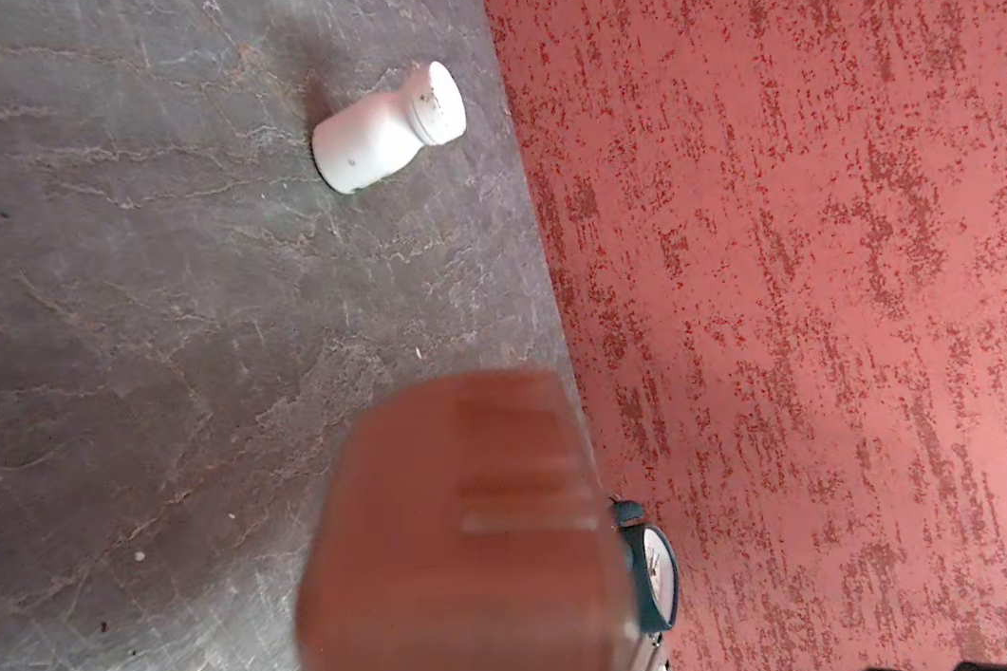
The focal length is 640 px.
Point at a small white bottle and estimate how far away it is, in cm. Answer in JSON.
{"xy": [363, 143], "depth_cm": 31.1}
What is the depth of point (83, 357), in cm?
20.1
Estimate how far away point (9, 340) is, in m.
0.183
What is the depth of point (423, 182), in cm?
42.3
